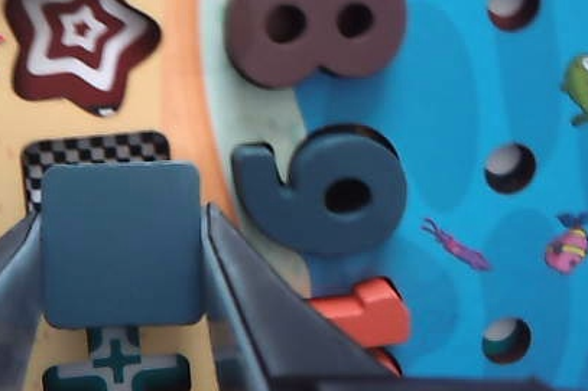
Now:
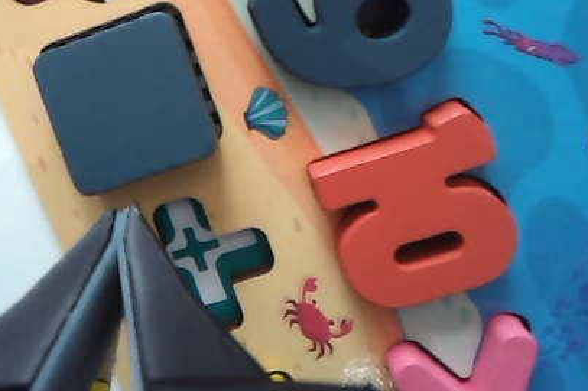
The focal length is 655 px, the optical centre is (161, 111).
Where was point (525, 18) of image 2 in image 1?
[457, 224]
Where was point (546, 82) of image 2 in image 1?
[461, 282]
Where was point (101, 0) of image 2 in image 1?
[98, 114]
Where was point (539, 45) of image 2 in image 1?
[462, 249]
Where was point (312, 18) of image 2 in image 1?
[284, 179]
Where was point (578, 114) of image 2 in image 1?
[479, 314]
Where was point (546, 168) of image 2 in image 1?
[443, 353]
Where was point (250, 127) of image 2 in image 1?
hidden
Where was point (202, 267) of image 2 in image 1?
[118, 380]
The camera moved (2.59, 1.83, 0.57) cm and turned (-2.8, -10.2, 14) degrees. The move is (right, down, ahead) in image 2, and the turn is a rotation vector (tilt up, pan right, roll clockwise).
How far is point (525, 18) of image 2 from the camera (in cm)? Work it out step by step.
Same point in image 1: (457, 224)
Lens distortion: small
With the camera's turn undone = (457, 224) rotated by (2.8, 10.2, -14) degrees = (626, 104)
Parallax in x = 626 − 525 = 101 px
Pixels from centre = 626 − 161 = 465 px
Depth = (focal length × move right − pixels from centre × move ahead) ÷ parallax = (655 × 2.59 − 465 × 0.57) ÷ 101 = (1696.45 − 265.05) ÷ 101 = 1431.4 ÷ 101 = 14.2 cm
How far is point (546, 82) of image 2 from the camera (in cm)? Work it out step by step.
Same point in image 1: (461, 282)
Lens distortion: small
With the camera's turn undone = (461, 282) rotated by (2.8, 10.2, -14) degrees = (645, 165)
Parallax in x = 645 − 546 = 99 px
Pixels from centre = 645 − 161 = 484 px
Depth = (focal length × move right − pixels from centre × move ahead) ÷ parallax = (655 × 2.59 − 484 × 0.57) ÷ 99 = (1696.45 − 275.88) ÷ 99 = 1420.57 ÷ 99 = 14.3 cm
